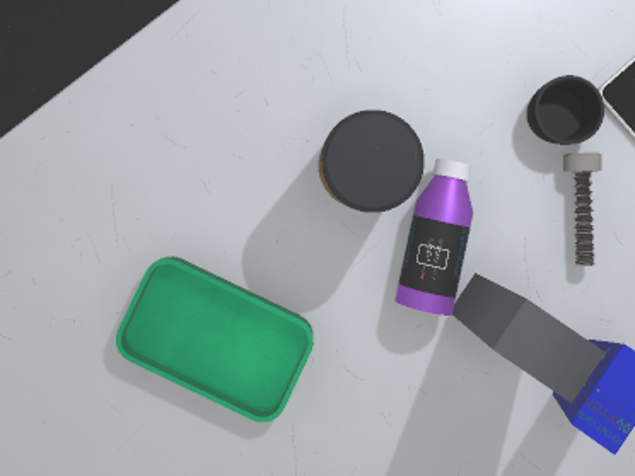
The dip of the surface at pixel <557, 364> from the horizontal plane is 0 deg.
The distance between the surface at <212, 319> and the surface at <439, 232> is 207 millimetres.
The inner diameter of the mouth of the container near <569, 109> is 51 millimetres.
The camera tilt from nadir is 4 deg.
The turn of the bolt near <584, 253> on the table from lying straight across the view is 89 deg.
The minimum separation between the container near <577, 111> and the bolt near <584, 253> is 8 millimetres.
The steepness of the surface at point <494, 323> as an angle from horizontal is 90 deg.
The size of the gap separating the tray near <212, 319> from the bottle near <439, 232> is 74 millimetres.
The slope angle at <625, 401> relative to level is 20 deg.
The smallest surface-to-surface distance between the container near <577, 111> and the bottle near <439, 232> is 63 millimetres.
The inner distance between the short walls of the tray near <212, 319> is 146 millimetres.
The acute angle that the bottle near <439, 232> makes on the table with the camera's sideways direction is 78 deg.
